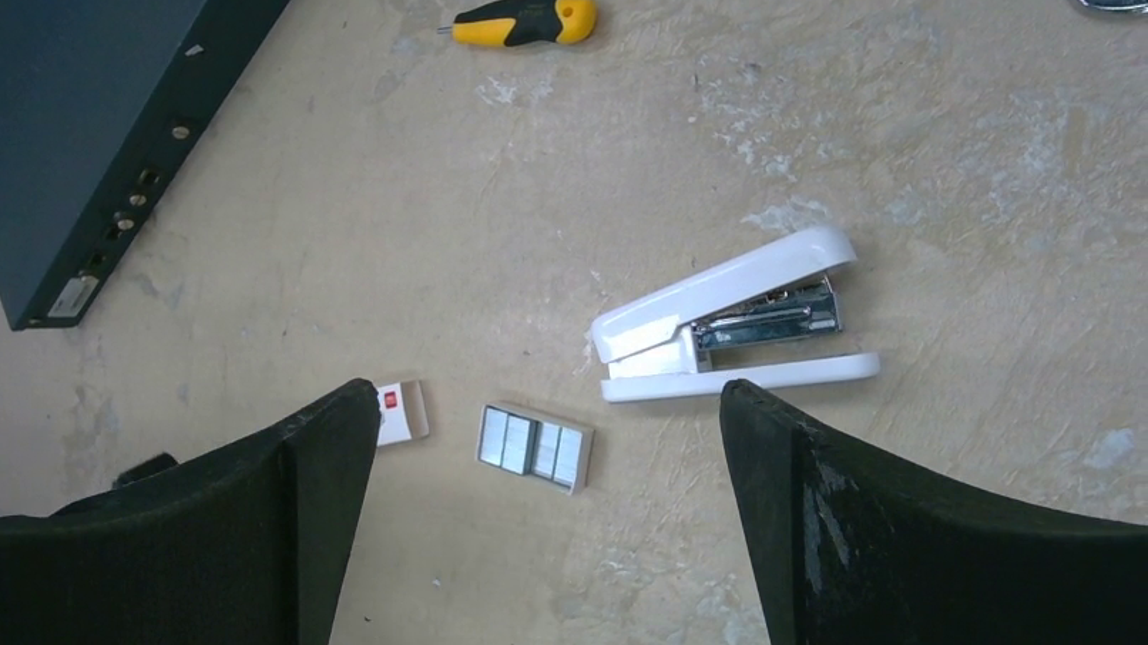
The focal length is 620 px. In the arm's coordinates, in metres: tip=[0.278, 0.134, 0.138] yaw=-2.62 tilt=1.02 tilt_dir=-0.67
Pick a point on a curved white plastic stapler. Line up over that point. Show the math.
Curved white plastic stapler: at (759, 299)
Where the gripper would land: (688, 370)
Error right in the image ~ 0.026 m
Error up in the image ~ 0.027 m
Image right, in the arm's axes = (cos(yaw), sin(yaw)) = (cos(-2.62), sin(-2.62)) = (-0.867, -0.498)
Image up, in the arm's axes = (-sin(yaw), cos(yaw)) = (0.498, -0.867)
Move = error right * image right + error up * image up = 0.026 * (-0.867, -0.498) + 0.027 * (0.498, -0.867) = (-0.009, -0.036) m
Target = tip + move = (0.278, 0.134) + (-0.009, -0.036) = (0.269, 0.098) m
Distance to move = sqrt((-0.009)**2 + (-0.036)**2) = 0.037 m
Lined up before the move (within 0.02 m)? 0.037 >= 0.02, so no
